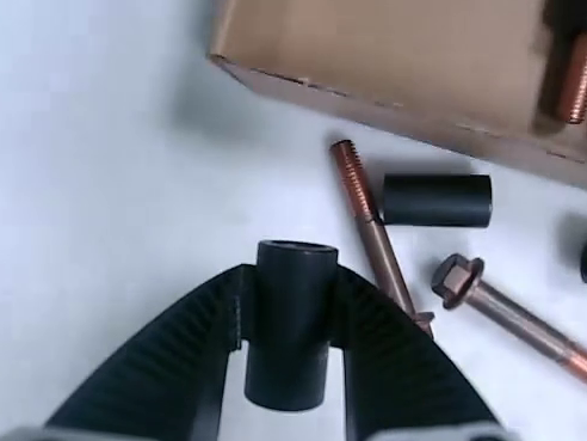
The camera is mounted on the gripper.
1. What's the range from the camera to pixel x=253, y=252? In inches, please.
Roughly 7.8 inches.
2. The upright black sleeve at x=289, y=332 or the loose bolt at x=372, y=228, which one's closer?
It's the upright black sleeve.
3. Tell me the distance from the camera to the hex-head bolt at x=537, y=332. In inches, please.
Maybe 6.9 inches.
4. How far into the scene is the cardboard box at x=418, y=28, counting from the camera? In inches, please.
The cardboard box at x=418, y=28 sits about 7.4 inches away.
